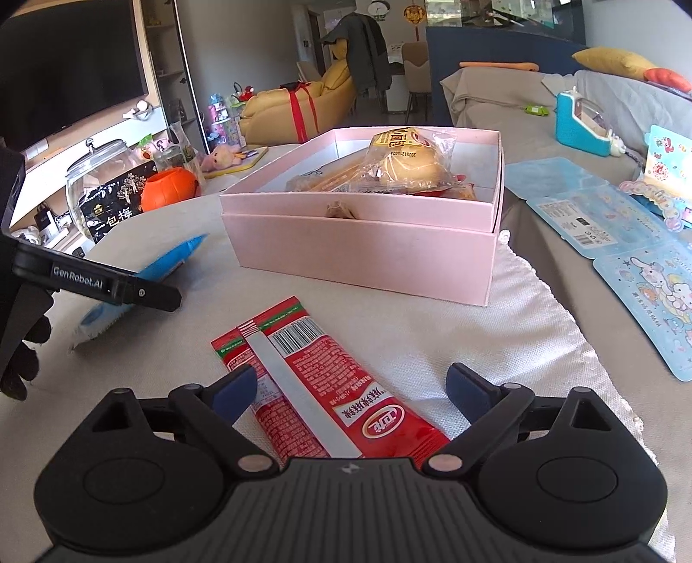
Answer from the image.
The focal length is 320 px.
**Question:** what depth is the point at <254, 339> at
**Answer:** 18.5 cm.

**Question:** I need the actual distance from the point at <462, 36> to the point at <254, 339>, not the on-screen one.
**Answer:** Close to 185.3 cm.

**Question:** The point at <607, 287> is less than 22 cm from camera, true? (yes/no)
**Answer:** no

